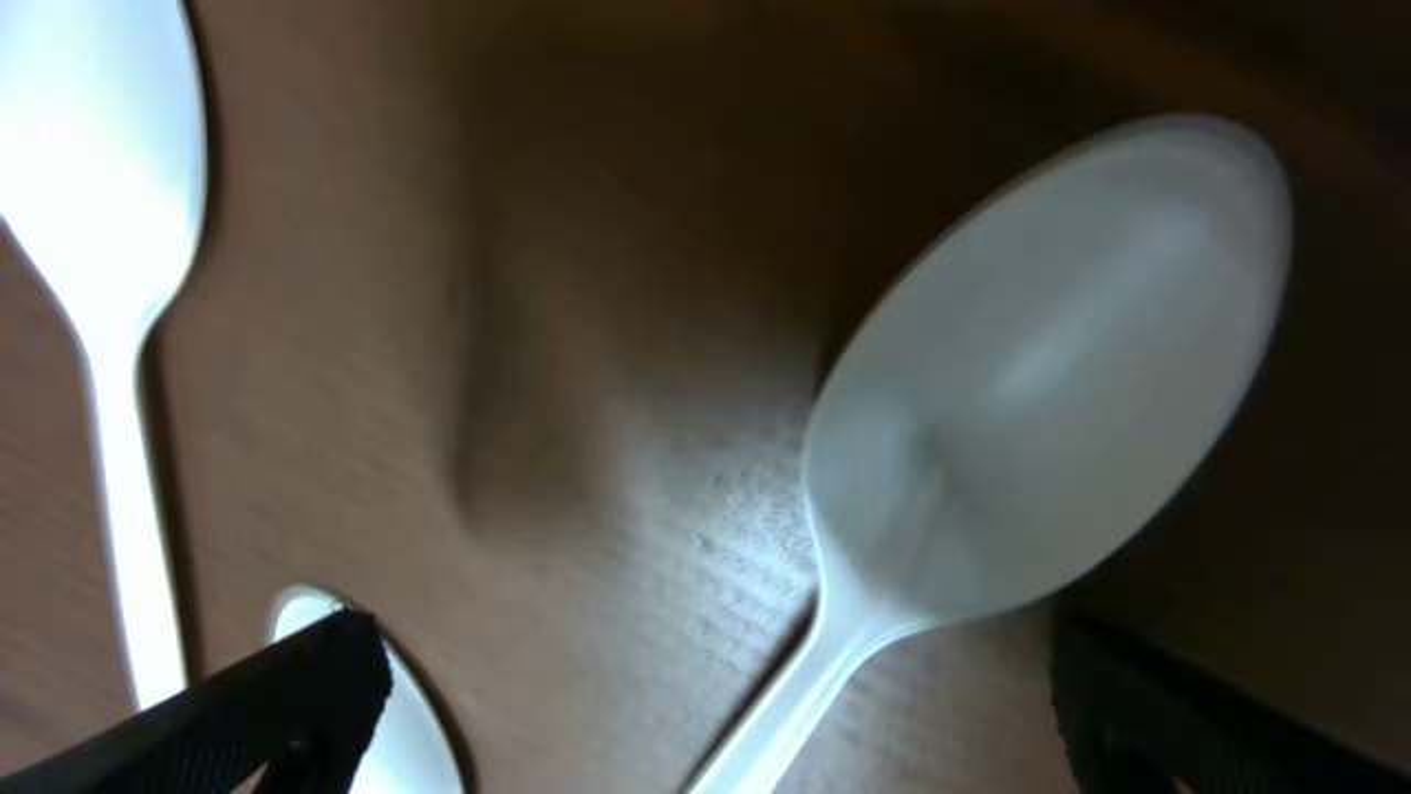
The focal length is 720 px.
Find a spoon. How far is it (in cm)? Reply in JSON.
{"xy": [1041, 378], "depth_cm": 8.5}
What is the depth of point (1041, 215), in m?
0.079
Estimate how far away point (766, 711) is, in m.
0.111
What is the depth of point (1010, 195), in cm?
7.9
